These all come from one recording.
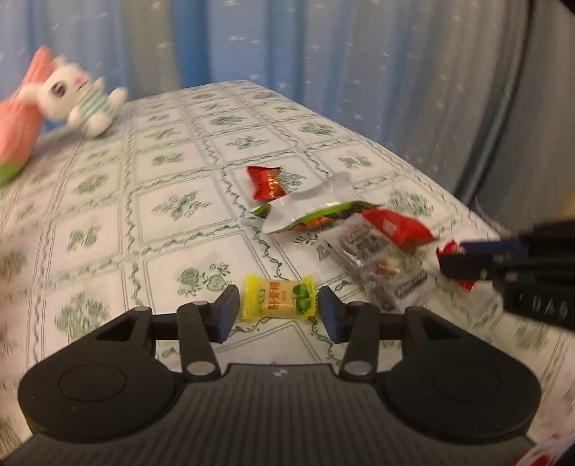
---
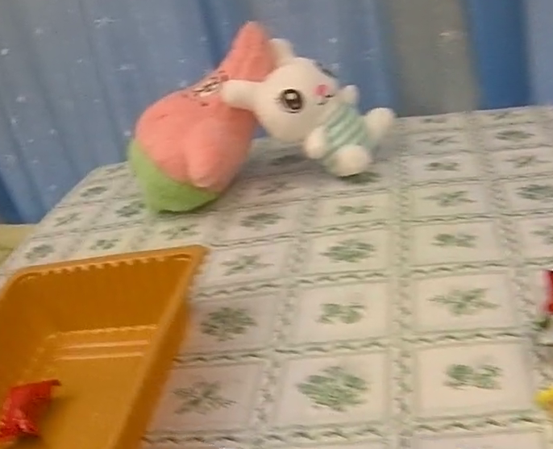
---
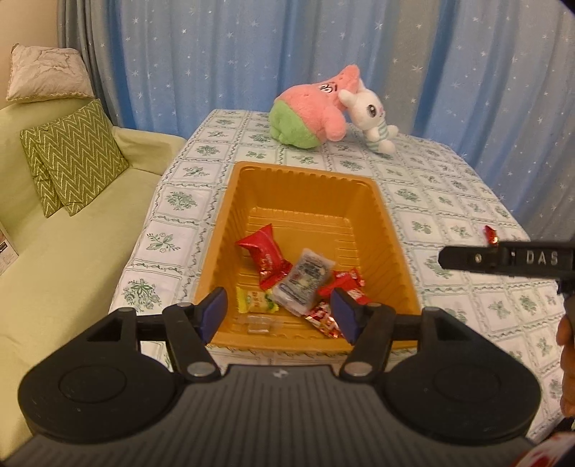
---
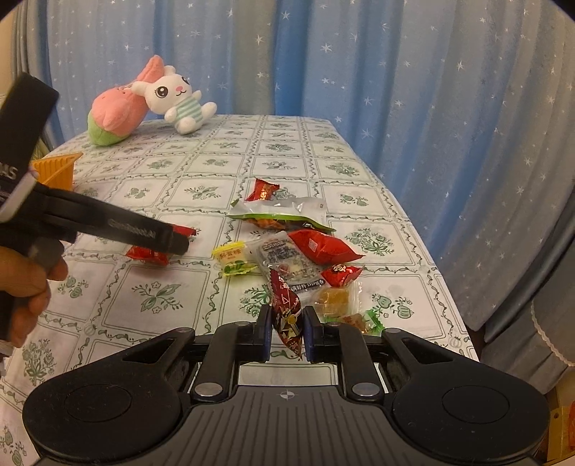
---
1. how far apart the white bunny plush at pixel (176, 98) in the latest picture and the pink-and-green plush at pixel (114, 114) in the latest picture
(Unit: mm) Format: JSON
{"answer_mm": 140}
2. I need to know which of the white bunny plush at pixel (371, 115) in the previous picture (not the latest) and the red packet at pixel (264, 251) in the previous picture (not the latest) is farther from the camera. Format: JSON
{"answer": "white bunny plush"}
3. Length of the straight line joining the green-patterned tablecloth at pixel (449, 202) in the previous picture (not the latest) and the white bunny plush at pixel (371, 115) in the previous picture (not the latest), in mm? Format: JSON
{"answer_mm": 258}
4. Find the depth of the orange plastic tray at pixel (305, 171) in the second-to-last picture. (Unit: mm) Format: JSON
{"answer_mm": 388}
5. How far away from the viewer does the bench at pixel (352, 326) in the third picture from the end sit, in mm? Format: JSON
{"answer_mm": 474}
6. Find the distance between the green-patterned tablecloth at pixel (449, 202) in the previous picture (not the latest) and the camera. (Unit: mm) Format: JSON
{"answer_mm": 495}
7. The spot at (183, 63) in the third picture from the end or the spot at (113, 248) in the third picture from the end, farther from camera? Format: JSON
{"answer": "spot at (183, 63) in the third picture from the end"}
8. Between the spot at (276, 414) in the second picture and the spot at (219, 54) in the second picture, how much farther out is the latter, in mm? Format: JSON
{"answer_mm": 706}
